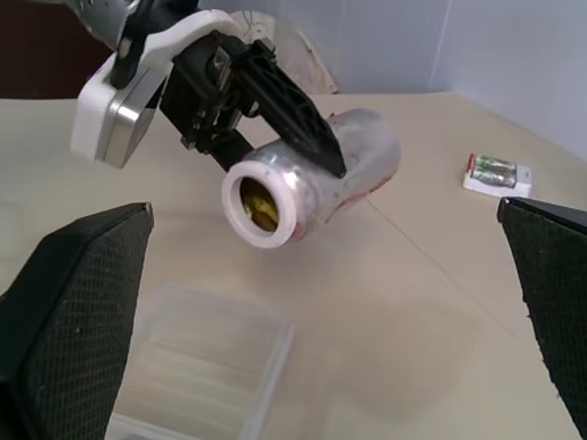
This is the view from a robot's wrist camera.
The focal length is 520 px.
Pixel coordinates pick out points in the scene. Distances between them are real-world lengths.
(1) The point at 278,306 to the point at 238,298, how far? Use a full sentence.
Solution: Taking depth into account, the point at 278,306 and the point at 238,298 are 2.9 cm apart.
(2) How much distance lies between the point at 46,249 and the point at 215,66, point to point? Use a full sentence.
Solution: distance from the point at 46,249 to the point at 215,66 is roughly 21.0 cm
(3) Next: the point at 278,306 or the point at 215,66, which is closer to the camera? Use a full sentence.
Solution: When the point at 278,306 and the point at 215,66 are compared by distance to the camera, the closer is the point at 215,66.
(4) Between the point at 46,249 and the point at 238,298, which is further from where the shot was taken? Use a full sentence.
Solution: Measured from the camera, the farther of the point at 238,298 and the point at 46,249 is the point at 238,298.
(5) Less than 30 cm between the lens and the point at 124,53? Answer yes or no.
Solution: Yes.
(6) Looking at this photo, what's the depth of the point at 353,389? Use a full sentence.
Solution: The estimated depth of the point at 353,389 from the camera is 32.5 cm.
(7) From this vantage point, how far off is the point at 291,142? Use a full sentence.
Solution: The point at 291,142 lies at roughly 26.9 cm from the camera.
(8) Between the point at 291,142 and the point at 124,53, what's the distance? Use a full sentence.
Solution: The segment joining the point at 291,142 and the point at 124,53 has a length of 9.2 cm.
